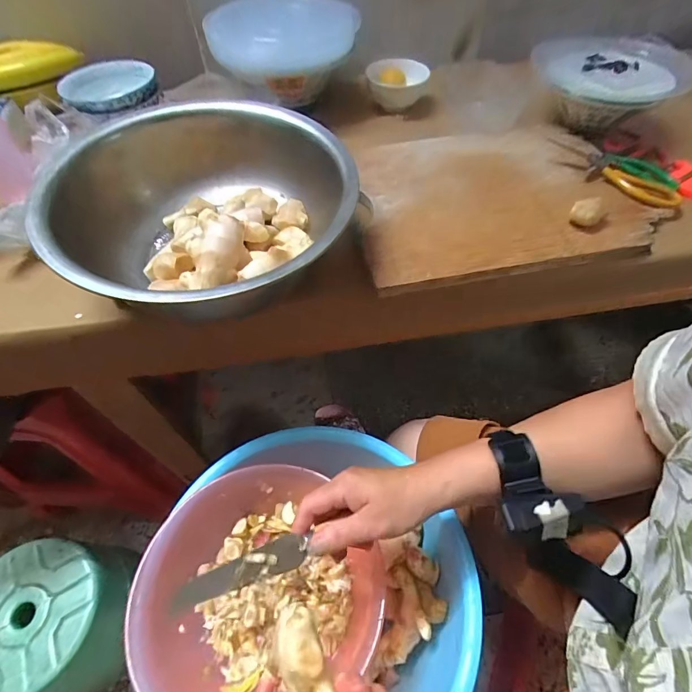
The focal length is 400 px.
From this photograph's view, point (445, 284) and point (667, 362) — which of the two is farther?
point (445, 284)

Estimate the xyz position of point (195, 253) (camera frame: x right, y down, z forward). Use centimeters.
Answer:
(-15.5, -9.5, 41.6)

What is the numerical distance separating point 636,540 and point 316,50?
734mm

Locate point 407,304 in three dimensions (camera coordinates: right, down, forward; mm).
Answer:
(76, -51, 494)

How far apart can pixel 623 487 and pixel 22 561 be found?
3.222 ft

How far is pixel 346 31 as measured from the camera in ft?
1.853

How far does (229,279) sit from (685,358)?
15.50 inches

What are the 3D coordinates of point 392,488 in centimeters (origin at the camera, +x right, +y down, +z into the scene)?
(4.0, 12.3, 34.9)

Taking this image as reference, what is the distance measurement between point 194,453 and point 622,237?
2.527ft

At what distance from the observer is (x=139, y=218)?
1.625 ft

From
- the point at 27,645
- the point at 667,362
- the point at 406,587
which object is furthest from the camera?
the point at 27,645

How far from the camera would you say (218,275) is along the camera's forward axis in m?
0.413

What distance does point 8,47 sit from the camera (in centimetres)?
63.4

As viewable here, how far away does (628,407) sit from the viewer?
1.148 feet

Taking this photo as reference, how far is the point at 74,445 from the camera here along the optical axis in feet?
2.454

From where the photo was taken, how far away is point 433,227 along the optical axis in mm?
524

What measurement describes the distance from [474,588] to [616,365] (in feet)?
3.825

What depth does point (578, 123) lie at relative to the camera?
0.657 metres

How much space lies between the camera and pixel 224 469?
1.635 ft

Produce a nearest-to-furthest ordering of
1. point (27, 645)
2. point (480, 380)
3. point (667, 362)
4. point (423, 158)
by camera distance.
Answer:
point (667, 362), point (423, 158), point (27, 645), point (480, 380)

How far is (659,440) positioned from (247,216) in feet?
1.507

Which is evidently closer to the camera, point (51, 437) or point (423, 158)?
point (423, 158)

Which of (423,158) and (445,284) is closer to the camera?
(445,284)
